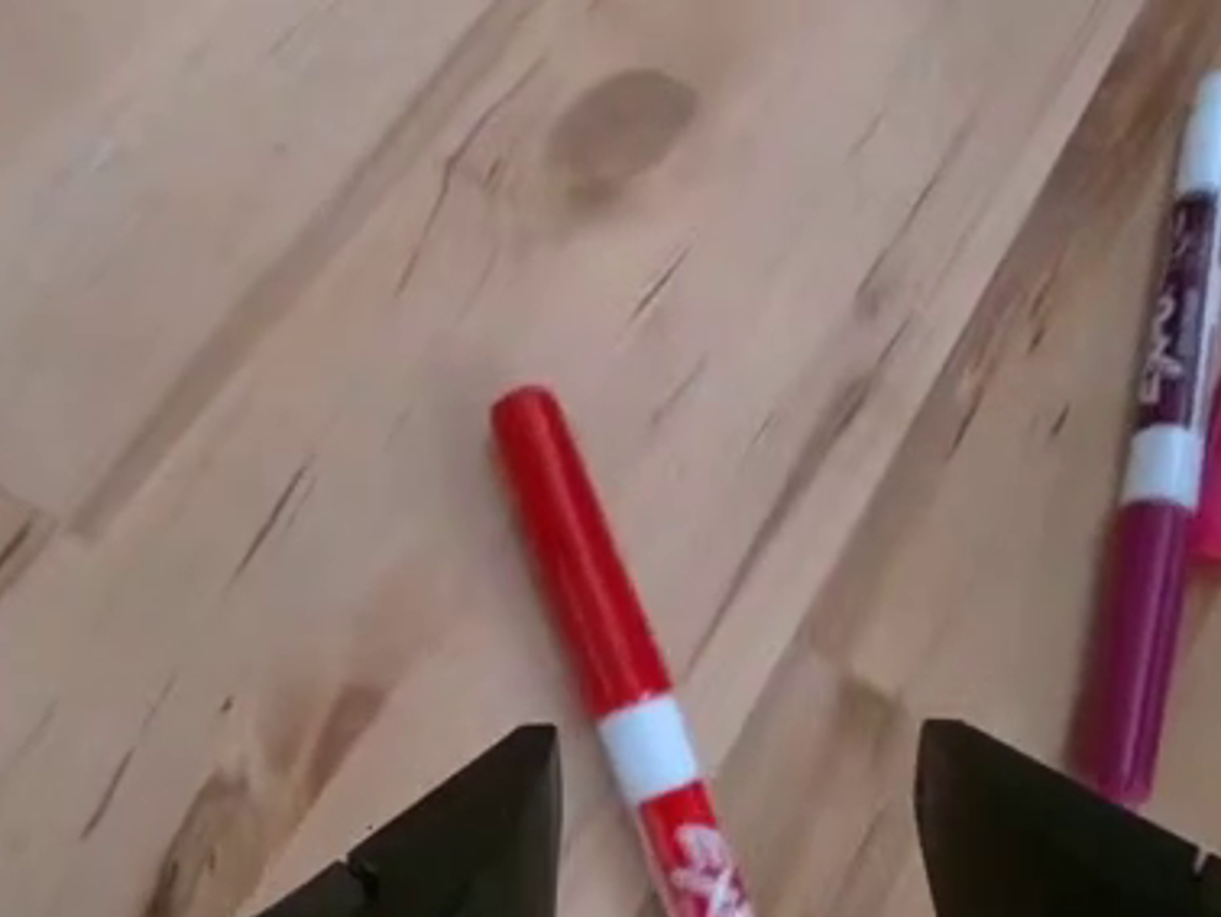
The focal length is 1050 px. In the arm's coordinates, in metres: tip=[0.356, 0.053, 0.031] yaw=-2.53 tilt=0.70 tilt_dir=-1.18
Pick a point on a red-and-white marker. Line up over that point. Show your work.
Red-and-white marker: at (626, 691)
Where the gripper would land: (693, 801)
Error right in the picture ≈ -0.010 m
Error up in the picture ≈ 0.014 m
Picture right, in the arm's axes = (cos(yaw), sin(yaw)) = (cos(-2.53), sin(-2.53)) = (-0.819, -0.574)
Picture up, in the arm's axes = (-sin(yaw), cos(yaw)) = (0.574, -0.819)
Move = error right * picture right + error up * picture up = -0.010 * (-0.819, -0.574) + 0.014 * (0.574, -0.819) = (0.016, -0.006) m
Goal = tip + move = (0.356, 0.053) + (0.016, -0.006) = (0.372, 0.047) m
Length of the move = sqrt(0.016^2 + (-0.006)^2) = 0.017 m
Lined up before moving (within 0.02 m)? 0.017 < 0.02, so yes
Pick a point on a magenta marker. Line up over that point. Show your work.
Magenta marker: at (1167, 448)
Where the gripper would land: (693, 801)
Error right in the picture ≈ 0.076 m
Error up in the picture ≈ 0.056 m
Picture right, in the arm's axes = (cos(yaw), sin(yaw)) = (cos(-2.53), sin(-2.53)) = (-0.819, -0.574)
Picture up, in the arm's axes = (-sin(yaw), cos(yaw)) = (0.574, -0.819)
Move = error right * picture right + error up * picture up = 0.076 * (-0.819, -0.574) + 0.056 * (0.574, -0.819) = (-0.030, -0.089) m
Goal = tip + move = (0.356, 0.053) + (-0.030, -0.089) = (0.326, -0.036) m
Length of the move = sqrt((-0.030)^2 + (-0.089)^2) = 0.094 m
Lined up before moving (within 0.02 m)? 0.094 >= 0.02, so no
